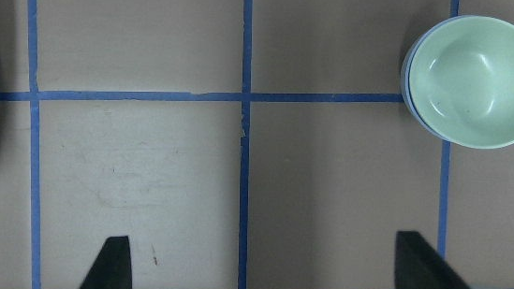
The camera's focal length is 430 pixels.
<question>Determine the vertical component, in the gripper camera image, of the green bowl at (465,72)'s offset from the gripper's pointing line. Give it in cm.</question>
<answer>up: 3.6</answer>
<question>In the left-right direction, how far is the green bowl from the fingers? Give it in cm.</question>
<answer>right: 26.0</answer>
<question>What's the remaining forward stroke to the green bowl? Give it in cm. Just the number.</question>
<answer>34.7</answer>
